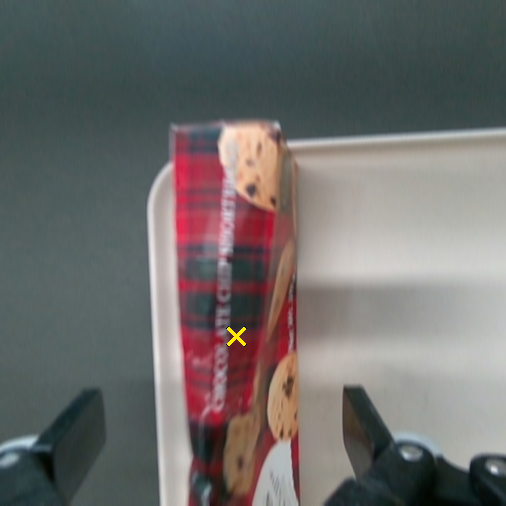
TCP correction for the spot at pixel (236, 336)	Right: 1 centimetre, then up: 3 centimetres.
